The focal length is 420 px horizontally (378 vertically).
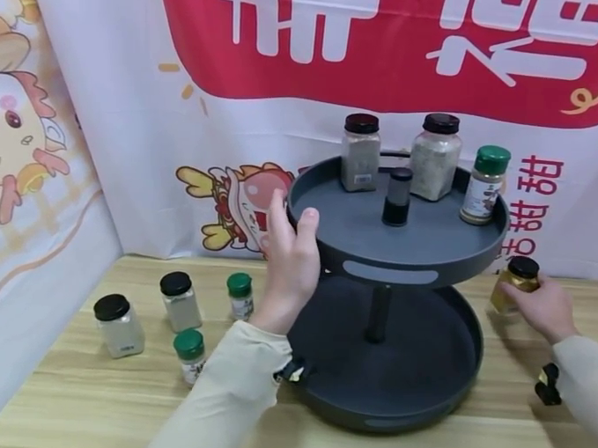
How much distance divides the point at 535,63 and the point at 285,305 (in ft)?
1.638

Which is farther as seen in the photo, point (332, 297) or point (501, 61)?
point (332, 297)

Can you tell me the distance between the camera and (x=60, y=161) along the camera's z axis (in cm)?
67.8

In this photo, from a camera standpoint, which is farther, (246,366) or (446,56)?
(446,56)

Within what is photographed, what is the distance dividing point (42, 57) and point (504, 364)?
0.827 metres

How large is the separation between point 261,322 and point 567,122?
536mm

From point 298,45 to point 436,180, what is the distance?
11.04 inches

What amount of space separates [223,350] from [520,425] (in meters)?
0.429

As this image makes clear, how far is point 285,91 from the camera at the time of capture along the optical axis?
62.2cm

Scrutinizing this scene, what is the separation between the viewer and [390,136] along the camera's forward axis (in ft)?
2.111

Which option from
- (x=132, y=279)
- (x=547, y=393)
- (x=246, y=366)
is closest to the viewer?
(x=246, y=366)

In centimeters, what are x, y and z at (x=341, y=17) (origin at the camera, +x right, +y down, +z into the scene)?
(5.6, -30.3, 53.8)

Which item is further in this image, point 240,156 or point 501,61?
point 240,156

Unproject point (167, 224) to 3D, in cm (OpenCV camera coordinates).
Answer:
(-24.4, 0.0, 82.3)

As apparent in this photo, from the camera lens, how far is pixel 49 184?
658mm

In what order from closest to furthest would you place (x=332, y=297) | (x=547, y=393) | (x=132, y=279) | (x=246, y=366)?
(x=246, y=366) < (x=547, y=393) < (x=332, y=297) < (x=132, y=279)

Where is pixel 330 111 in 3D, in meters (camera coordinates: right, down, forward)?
(0.049, -0.193, 0.640)

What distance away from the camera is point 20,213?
61.6 centimetres

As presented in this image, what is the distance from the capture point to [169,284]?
0.656 meters

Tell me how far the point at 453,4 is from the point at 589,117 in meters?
0.269

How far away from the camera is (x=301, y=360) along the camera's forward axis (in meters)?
0.459

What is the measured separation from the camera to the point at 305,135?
0.672m

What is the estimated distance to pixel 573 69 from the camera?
54.6cm
